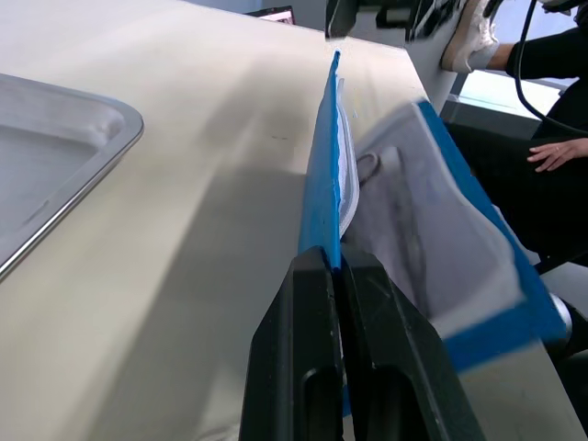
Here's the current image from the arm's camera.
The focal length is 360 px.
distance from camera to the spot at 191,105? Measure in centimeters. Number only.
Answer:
31.8
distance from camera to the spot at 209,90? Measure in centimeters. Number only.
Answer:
35.0
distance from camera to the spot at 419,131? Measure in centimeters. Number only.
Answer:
19.3
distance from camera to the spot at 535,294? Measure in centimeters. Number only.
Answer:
10.0
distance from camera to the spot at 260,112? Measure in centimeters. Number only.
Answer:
32.9
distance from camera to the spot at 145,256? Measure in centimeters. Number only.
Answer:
17.7
